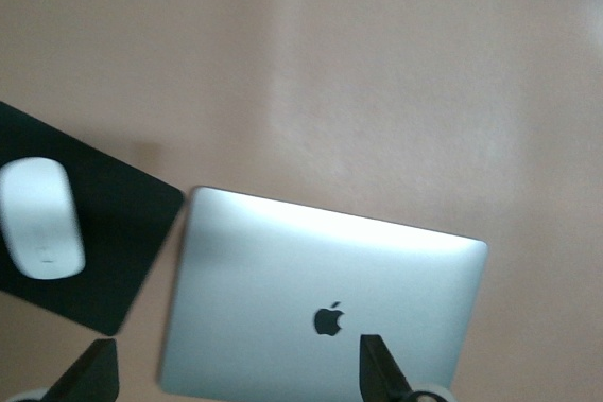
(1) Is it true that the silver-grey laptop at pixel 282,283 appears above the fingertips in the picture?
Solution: Yes.
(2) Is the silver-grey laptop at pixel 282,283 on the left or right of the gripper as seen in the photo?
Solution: Right.
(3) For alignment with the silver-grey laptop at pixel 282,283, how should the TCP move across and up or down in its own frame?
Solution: Right by 1.0 inches, down by 2.0 inches.
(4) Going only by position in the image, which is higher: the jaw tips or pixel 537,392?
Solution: The jaw tips.
